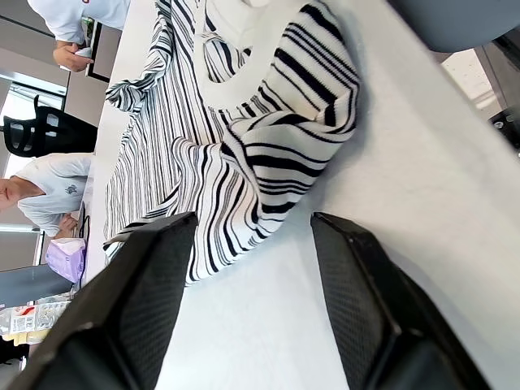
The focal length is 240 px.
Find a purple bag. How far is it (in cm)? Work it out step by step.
Position in the image: (66, 252)
Opposite edges: (64, 277), (66, 238)
Size in the image = sqrt((66 - 64)**2 + (277 - 238)**2) = 39 px
Actual size ~ 11.4 cm
Depth = focal length * actual size / size in the image = 240 * 11.4 / 39 = 70.2 cm
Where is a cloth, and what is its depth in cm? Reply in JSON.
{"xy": [230, 150], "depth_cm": 9.7}
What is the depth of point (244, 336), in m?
0.13
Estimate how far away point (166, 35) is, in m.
0.27
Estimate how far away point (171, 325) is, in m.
0.08
